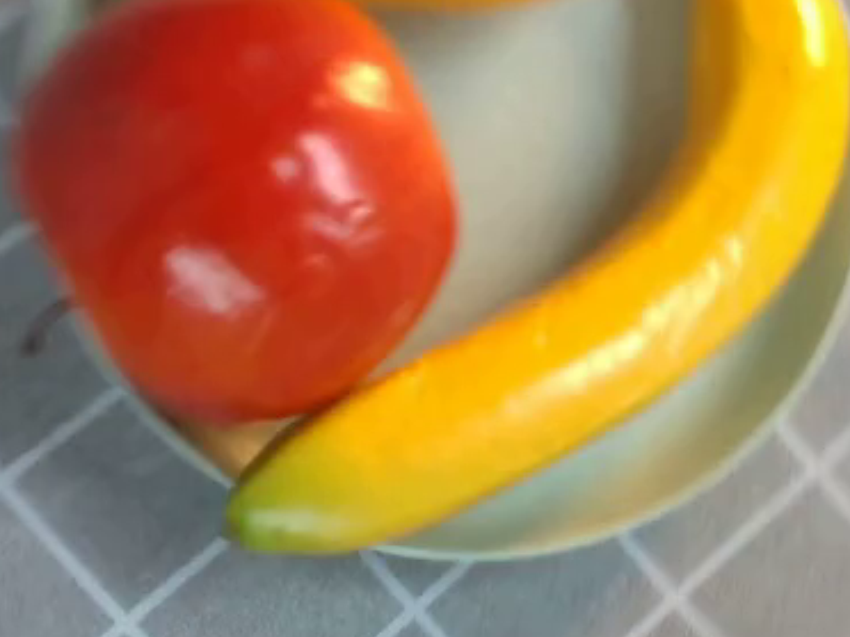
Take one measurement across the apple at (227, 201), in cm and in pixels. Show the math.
Actual span ≈ 6.9 cm
Opposite edges: (67, 286), (422, 100)
Apparent span = √((422 − 67)² + (286 − 100)²) = 401 px
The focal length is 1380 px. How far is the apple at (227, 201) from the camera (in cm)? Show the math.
Distance from the camera = focal length × actual span / apparent span = 1380 × 6.9 / 401 = 23.7 cm
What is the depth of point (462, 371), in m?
0.25
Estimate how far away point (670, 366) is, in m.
0.27
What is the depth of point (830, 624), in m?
0.32
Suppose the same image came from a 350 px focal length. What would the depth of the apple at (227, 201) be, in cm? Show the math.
Distance from the camera = focal length × actual span / apparent span = 350 × 6.9 / 401 = 6.0 cm
